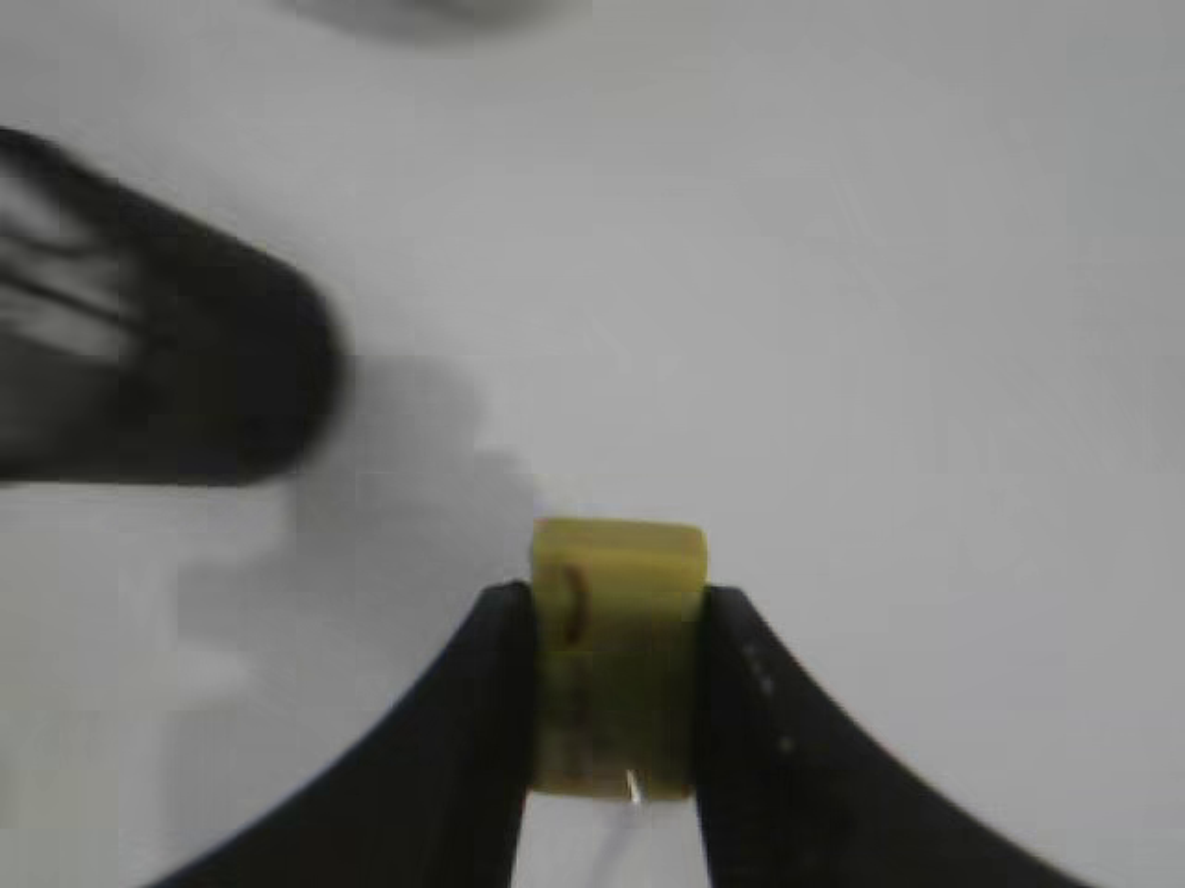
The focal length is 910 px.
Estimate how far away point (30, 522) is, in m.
0.302
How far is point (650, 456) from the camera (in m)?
0.267
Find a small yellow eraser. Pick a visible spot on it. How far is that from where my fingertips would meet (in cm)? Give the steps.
Where the fingertips would meet: pixel (614, 679), depth ≈ 12.0 cm
Small yellow eraser: pixel (619, 583), depth ≈ 10.4 cm
Ahead = object depth - fingertip depth = 10.4 - 12.0 = -1.6 cm
Right of the fingertips ≈ 0.0 cm
Down from the fingertips ≈ -1.5 cm
Distance = sqrt(ahead^2 + right^2 + down^2) = sqrt((-1.6)^2 + 0.0^2 + (-1.5)^2) = 2.2 cm
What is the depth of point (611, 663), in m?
0.107
